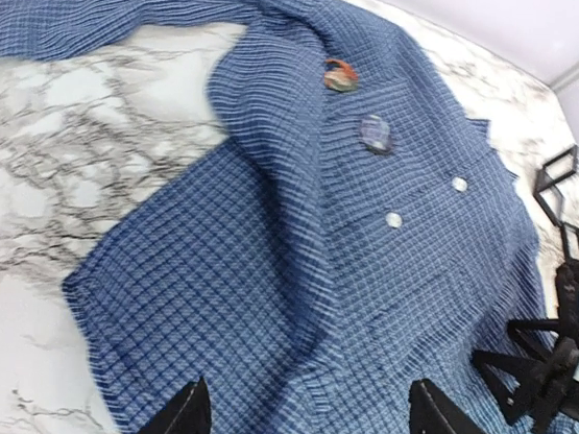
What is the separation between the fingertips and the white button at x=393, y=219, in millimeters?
229 mm from the fingertips.
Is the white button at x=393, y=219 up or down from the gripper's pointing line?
Move the gripper down.
